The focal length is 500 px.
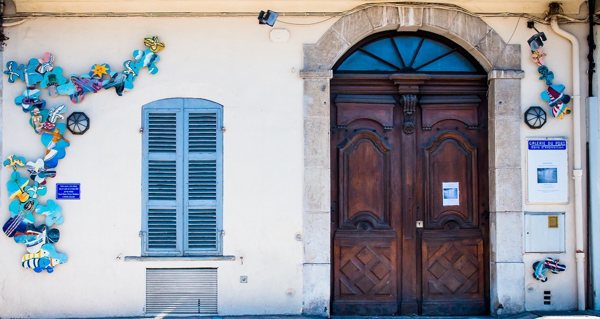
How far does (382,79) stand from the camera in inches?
231

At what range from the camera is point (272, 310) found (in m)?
5.60

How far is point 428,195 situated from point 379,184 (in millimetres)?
593

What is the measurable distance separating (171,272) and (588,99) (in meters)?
5.12

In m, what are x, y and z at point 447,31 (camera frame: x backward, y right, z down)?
(-5.74, 1.68, -1.46)

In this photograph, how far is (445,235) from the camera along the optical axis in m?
5.87

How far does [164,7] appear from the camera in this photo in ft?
18.5

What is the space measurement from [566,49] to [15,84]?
625 centimetres

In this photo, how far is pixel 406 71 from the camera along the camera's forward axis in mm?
5910

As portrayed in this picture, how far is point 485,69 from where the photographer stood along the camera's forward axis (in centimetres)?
591

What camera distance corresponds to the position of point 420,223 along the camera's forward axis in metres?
5.88

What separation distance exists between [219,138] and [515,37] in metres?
3.58

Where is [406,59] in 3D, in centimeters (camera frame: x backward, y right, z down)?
(-598, 126, -118)

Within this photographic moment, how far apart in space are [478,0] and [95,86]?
4397mm

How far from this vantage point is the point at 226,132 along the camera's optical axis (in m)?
5.63

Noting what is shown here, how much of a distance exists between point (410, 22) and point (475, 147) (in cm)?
164

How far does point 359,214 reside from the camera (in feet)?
19.2

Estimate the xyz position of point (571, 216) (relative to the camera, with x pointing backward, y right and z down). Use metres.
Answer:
(-5.74, 3.10, 0.66)
